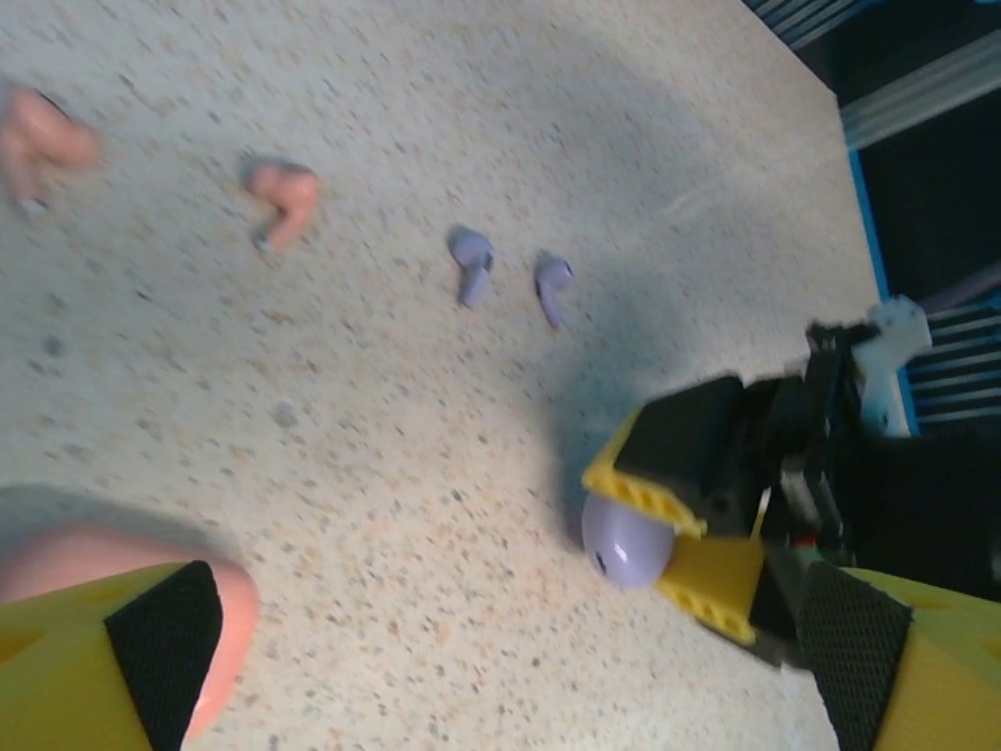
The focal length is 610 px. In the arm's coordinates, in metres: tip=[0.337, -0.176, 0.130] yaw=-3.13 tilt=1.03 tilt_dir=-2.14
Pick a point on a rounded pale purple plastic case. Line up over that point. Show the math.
Rounded pale purple plastic case: at (627, 543)
Where the gripper would land: (263, 587)
Error right in the picture ≈ 0.134 m
Error up in the picture ≈ 0.017 m
Picture right, in the arm's axes = (cos(yaw), sin(yaw)) = (cos(-3.13), sin(-3.13)) = (-1.000, -0.012)
Picture up, in the arm's axes = (-sin(yaw), cos(yaw)) = (0.012, -1.000)
Move = error right × picture right + error up × picture up = 0.134 × (-1.000, -0.012) + 0.017 × (0.012, -1.000) = (-0.134, -0.019) m
New position = tip + move = (0.337, -0.176) + (-0.134, -0.019) = (0.203, -0.195) m
Distance to move = √((-0.134)² + (-0.019)²) = 0.135 m
Lined up before moving (within 0.02 m)? 0.135 ≥ 0.02, so no
